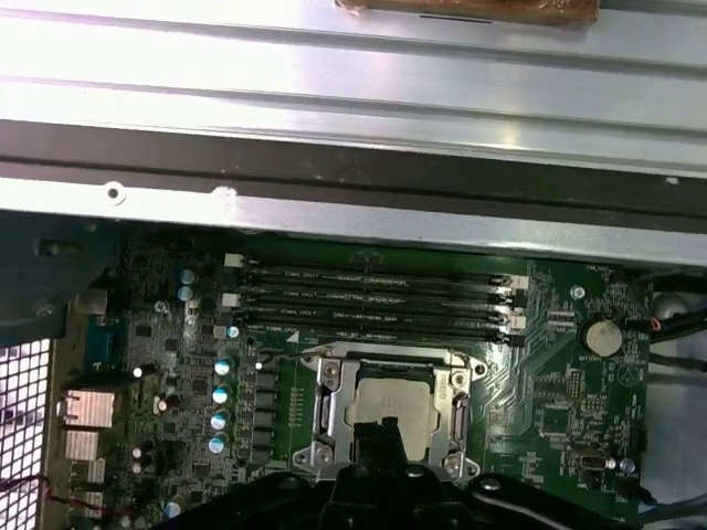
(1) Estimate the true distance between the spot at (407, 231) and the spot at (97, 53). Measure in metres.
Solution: ~0.265m
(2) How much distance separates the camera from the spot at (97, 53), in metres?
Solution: ~0.260m
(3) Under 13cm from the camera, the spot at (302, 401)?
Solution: nope
